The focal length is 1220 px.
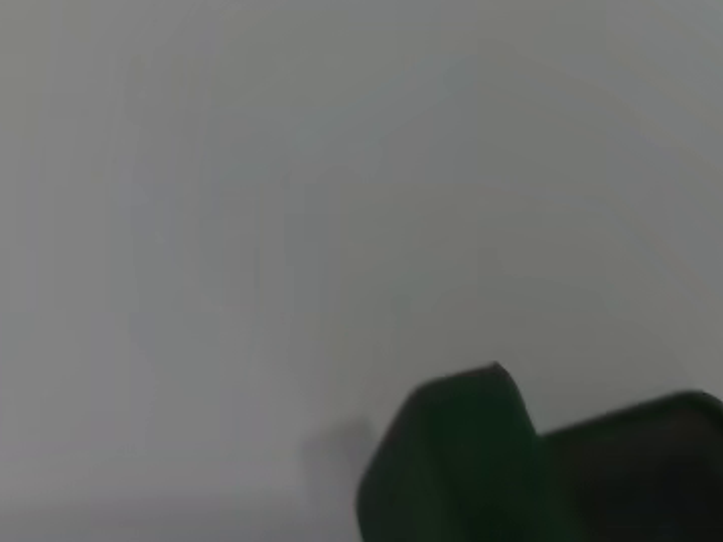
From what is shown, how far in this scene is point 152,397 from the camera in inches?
11.58

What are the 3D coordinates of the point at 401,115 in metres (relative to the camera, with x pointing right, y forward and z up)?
(0.010, 0.320, 0.041)

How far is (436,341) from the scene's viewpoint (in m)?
0.295

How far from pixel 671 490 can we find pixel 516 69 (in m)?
0.115

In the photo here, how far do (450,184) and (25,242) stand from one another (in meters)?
0.110

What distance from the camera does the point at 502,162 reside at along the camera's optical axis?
313 mm

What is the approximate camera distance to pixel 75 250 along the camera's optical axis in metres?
0.311

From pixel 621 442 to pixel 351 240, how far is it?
3.21 inches

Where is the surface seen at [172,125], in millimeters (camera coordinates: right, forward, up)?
(-50, 323, 38)

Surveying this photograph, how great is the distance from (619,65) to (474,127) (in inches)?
1.63

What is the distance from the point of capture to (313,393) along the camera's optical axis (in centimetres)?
29.2

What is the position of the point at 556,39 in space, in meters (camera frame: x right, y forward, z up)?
(0.051, 0.326, 0.061)

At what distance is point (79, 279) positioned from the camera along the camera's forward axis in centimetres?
30.8

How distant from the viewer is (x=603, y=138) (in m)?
0.314

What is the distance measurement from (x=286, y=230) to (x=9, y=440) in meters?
0.085

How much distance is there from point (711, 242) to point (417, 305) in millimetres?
73

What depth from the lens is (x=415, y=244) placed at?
30.6 centimetres

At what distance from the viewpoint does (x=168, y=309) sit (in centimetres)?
30.3
